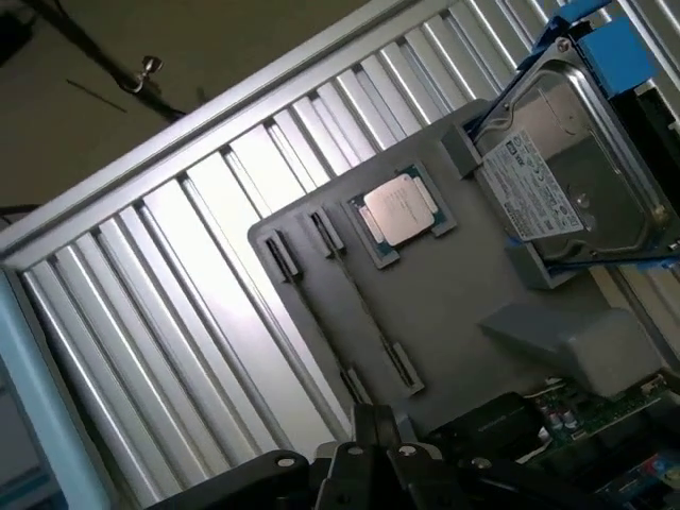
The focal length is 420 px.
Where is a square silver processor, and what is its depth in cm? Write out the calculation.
Location: (400, 207)
Endpoints: (369, 226), (427, 194)
Span in the image = √((427 − 369)² + (226 − 194)²) = 66 px
Actual span ≈ 4.8 cm
Depth = focal length × actual span / span in the image = 420 × 4.8 / 66 = 30.5 cm
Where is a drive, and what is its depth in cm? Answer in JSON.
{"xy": [563, 180], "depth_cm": 20.4}
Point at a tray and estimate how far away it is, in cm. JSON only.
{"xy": [446, 308], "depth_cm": 30.5}
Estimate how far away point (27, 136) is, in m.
1.166
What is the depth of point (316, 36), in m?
0.325
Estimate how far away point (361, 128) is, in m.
0.323
